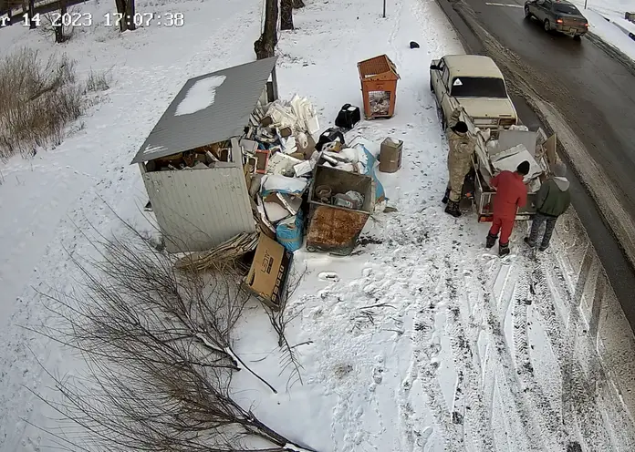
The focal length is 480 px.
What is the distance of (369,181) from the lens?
8375 millimetres

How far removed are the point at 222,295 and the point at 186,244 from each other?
1.24 metres

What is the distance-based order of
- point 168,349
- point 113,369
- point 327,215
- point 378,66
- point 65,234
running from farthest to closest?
point 378,66 → point 65,234 → point 327,215 → point 113,369 → point 168,349

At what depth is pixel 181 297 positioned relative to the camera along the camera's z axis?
599cm

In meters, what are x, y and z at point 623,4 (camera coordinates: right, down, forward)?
(13.87, -10.07, 21.89)

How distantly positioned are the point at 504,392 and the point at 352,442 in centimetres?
203

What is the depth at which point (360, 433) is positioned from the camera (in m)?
5.63

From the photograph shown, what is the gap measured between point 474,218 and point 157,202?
17.9 feet

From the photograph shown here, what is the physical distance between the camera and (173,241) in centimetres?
768

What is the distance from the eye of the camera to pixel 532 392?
5.99 metres

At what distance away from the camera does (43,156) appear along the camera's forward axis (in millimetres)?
12289

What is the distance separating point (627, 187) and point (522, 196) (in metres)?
3.47

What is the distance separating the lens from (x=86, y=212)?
10.1m

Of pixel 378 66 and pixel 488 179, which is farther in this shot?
pixel 378 66

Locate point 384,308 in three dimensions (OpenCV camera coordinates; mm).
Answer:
(988, 1216, 7113)

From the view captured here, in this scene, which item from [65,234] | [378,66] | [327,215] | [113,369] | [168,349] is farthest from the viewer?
[378,66]

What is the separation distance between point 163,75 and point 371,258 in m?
11.7

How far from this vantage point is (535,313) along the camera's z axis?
6949 mm

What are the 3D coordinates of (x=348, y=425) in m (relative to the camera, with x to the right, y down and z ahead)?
(0.36, 2.36, 5.71)

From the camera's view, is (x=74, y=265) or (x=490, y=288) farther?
(x=74, y=265)

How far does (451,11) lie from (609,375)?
17.3 m

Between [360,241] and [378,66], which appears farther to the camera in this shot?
[378,66]

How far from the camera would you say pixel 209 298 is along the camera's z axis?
22.0ft
